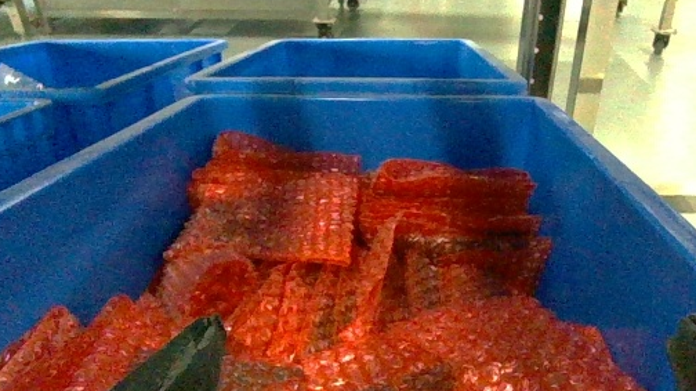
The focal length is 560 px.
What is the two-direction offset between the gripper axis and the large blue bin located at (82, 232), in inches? left: 7.9 in / down: 4.5 in
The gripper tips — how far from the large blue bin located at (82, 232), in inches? 12.1 in
